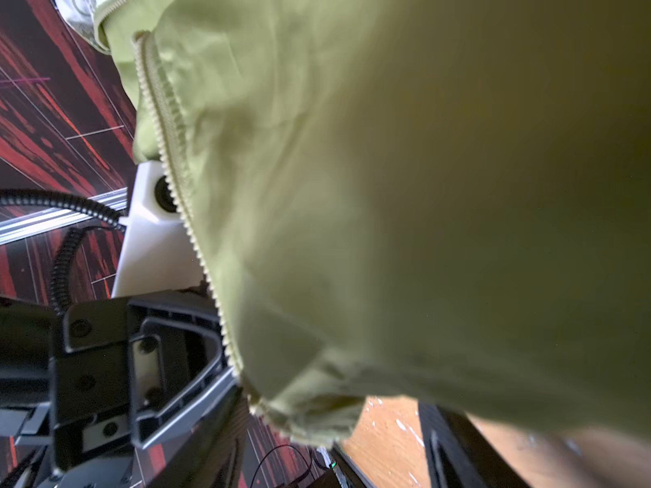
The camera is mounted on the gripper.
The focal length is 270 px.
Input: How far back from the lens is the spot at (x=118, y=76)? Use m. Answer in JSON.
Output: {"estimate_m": 0.531}
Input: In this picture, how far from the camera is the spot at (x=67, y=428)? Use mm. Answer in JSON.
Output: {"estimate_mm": 122}
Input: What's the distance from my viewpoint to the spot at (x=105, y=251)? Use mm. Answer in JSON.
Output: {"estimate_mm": 759}
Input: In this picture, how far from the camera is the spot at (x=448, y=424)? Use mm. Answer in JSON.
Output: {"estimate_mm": 63}
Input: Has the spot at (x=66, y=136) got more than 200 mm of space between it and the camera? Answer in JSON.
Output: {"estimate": true}
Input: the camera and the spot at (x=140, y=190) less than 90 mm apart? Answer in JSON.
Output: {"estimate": false}
